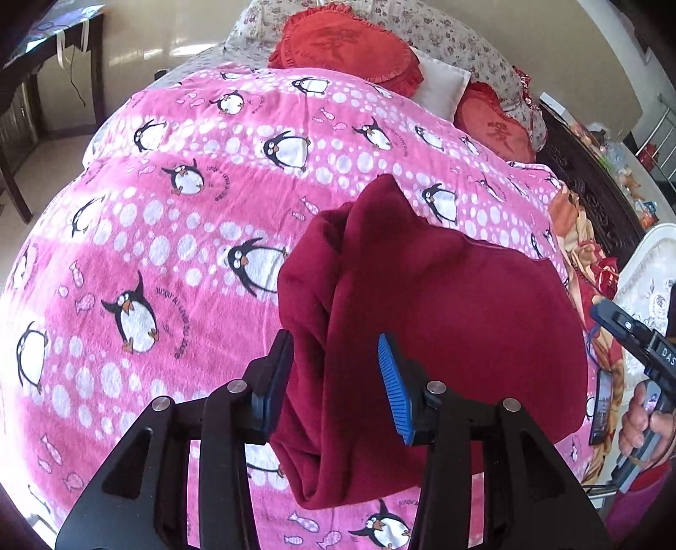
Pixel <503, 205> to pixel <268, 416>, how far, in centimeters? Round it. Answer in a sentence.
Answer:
The distance separating pixel <503, 205> and pixel <268, 416> is roughly 38cm.
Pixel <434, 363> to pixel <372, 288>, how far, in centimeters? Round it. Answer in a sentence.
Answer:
The distance separating pixel <434, 363> and pixel <372, 288> is roughly 7cm.
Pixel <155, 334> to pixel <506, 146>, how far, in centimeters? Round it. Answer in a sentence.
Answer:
The distance separating pixel <155, 334> and pixel <506, 146> is roughly 105cm.
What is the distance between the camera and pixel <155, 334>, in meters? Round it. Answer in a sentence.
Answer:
From where the picture was taken, pixel <155, 334> is about 0.15m away.
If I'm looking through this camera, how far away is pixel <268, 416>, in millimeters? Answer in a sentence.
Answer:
The estimated depth of pixel <268, 416> from the camera is 69mm.
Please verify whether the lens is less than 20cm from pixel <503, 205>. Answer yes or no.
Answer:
no
